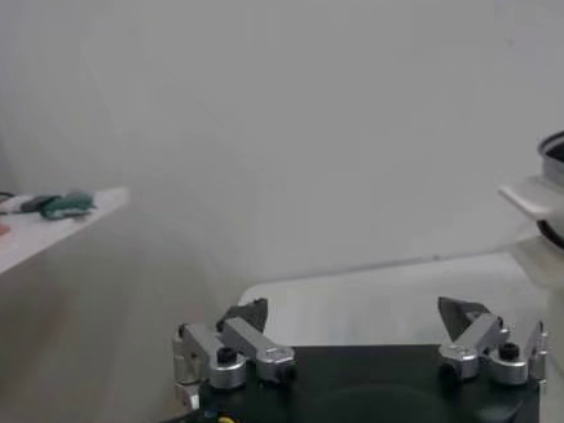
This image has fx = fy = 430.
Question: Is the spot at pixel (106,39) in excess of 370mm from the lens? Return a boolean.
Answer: true

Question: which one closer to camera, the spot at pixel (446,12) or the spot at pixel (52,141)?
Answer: the spot at pixel (446,12)

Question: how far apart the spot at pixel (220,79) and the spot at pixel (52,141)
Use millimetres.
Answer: approximately 289mm

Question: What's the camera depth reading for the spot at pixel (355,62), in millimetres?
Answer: approximately 609mm

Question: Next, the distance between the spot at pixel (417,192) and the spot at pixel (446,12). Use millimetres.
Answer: approximately 265mm

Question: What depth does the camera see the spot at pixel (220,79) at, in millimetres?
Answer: approximately 644mm

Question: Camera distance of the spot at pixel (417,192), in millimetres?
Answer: approximately 657mm

